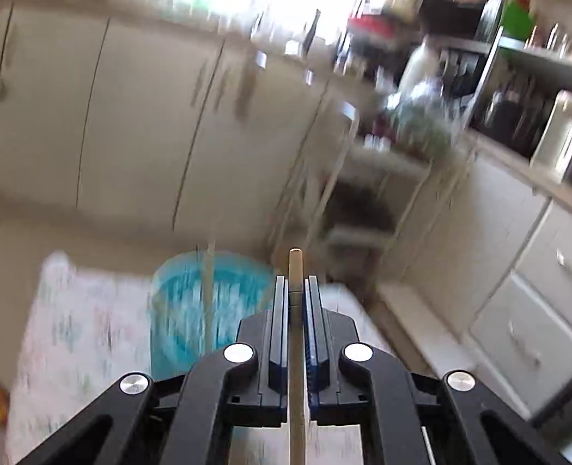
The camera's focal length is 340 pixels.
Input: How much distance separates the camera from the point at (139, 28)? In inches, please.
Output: Estimated at 31 in.
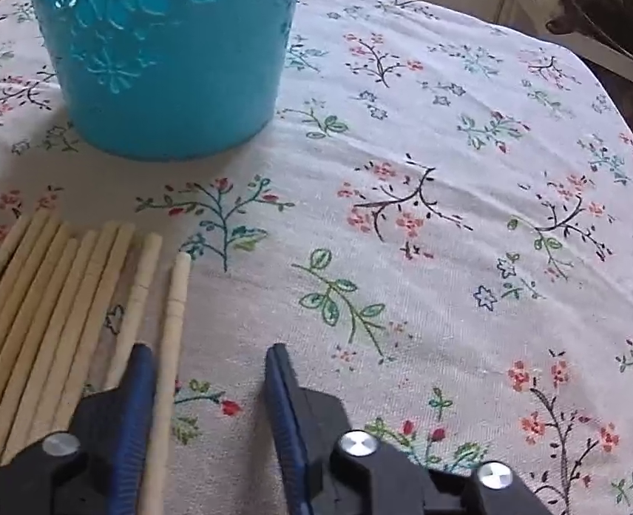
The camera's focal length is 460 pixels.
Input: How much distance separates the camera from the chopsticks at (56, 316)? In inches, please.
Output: Estimated at 5 in.
